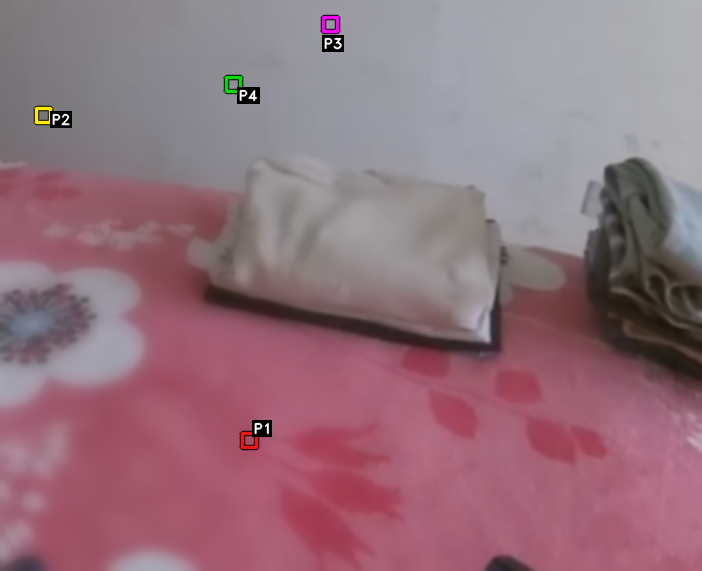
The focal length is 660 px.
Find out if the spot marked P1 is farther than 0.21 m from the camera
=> yes
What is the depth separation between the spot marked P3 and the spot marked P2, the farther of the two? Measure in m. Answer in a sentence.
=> The depth of the spot marked P2 minus the depth of the spot marked P3 comes out to 0.27 m.
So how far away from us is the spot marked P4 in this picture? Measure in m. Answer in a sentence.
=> From the lens, the spot marked P4 is about 1.54 m away.
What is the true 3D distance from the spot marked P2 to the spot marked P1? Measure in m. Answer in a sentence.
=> The spot marked P1 lies at a distance from the spot marked P2 of about 1.55 m.
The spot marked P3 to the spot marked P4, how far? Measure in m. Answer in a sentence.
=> The direct distance between the spot marked P3 and the spot marked P4 works out to 0.28 m.
